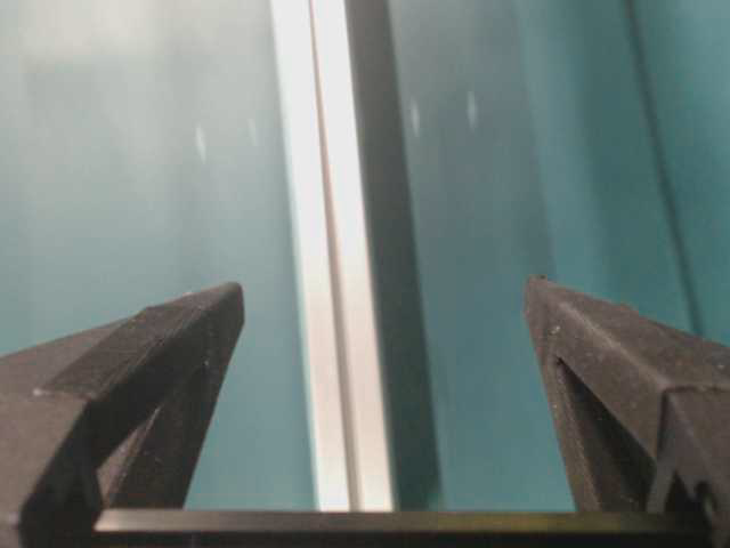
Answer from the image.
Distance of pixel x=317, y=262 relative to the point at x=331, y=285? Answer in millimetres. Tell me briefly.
Straight-line distance, the point at x=331, y=285 to pixel x=317, y=262: 14 mm.
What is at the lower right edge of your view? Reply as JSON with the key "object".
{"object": "dark gripper finger"}
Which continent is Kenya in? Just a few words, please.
Africa
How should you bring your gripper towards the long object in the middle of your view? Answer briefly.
Slowly, with one finger on each side
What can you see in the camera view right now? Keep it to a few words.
Two dark gripper fingers, a pale double strip, a blue-green surface
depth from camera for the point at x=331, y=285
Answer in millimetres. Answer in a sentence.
The point at x=331, y=285 appears at a camera distance of 386 mm.
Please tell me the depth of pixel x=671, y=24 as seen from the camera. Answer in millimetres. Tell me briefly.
From the lens, pixel x=671, y=24 is about 401 mm away.
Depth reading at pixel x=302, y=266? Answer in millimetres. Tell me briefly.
In camera coordinates, pixel x=302, y=266 has a depth of 391 mm.
